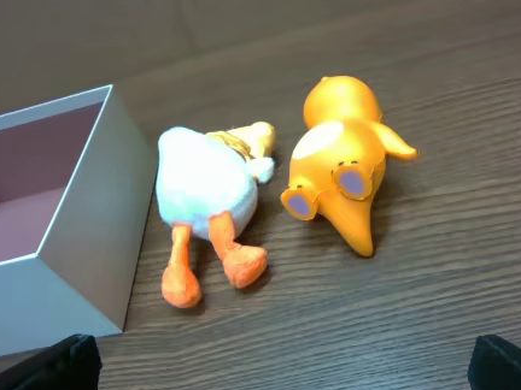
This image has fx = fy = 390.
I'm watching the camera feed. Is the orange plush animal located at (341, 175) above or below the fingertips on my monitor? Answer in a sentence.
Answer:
In the shot, the orange plush animal located at (341, 175) is above the fingertips.
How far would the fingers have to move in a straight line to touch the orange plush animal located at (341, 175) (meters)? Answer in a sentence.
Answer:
The orange plush animal located at (341, 175) lies roughly 0.159 meters from the fingertips.
